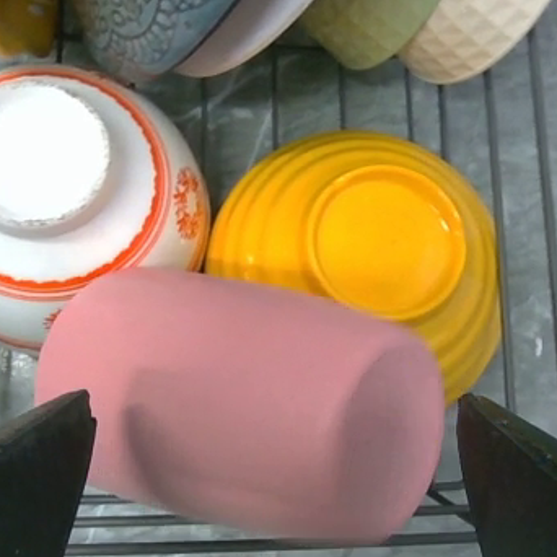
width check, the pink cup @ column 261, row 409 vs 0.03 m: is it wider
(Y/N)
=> Y
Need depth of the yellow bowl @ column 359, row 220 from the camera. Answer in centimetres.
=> 22.1
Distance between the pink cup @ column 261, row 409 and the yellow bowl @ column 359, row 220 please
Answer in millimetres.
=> 97
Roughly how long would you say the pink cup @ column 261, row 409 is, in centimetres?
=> 10.9
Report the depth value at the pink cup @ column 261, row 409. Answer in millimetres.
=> 147
